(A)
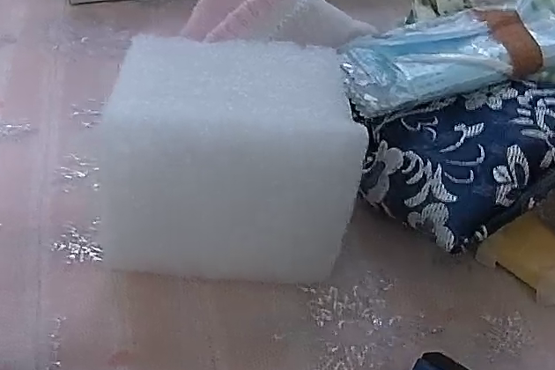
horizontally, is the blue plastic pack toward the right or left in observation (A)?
Right.
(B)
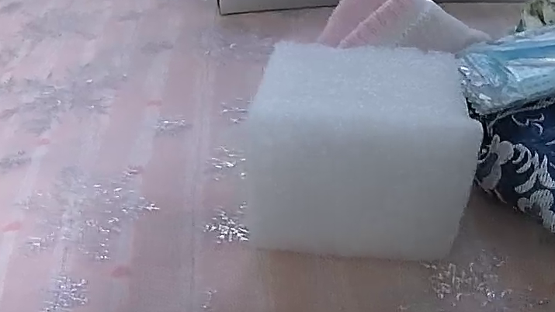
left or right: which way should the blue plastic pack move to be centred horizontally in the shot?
Left.
